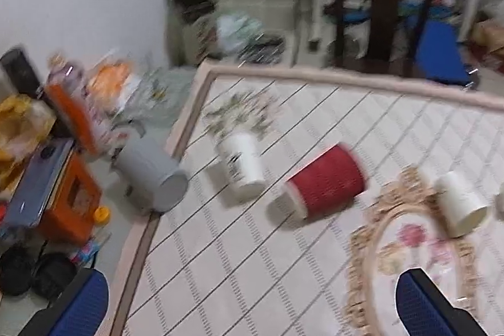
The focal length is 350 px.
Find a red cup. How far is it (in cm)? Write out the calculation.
Position in the image: (328, 184)
Edges: (294, 208), (357, 163)
Apparent span = √((357 - 294)² + (208 - 163)²) = 77 px
Actual span ≈ 11.3 cm
Depth = focal length × actual span / apparent span = 350 × 11.3 / 77 = 51.4 cm
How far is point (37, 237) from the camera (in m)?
0.540
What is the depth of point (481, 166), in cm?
56.7
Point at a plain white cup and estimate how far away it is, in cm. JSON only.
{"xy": [464, 209], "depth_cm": 45.1}
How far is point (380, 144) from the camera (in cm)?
61.4
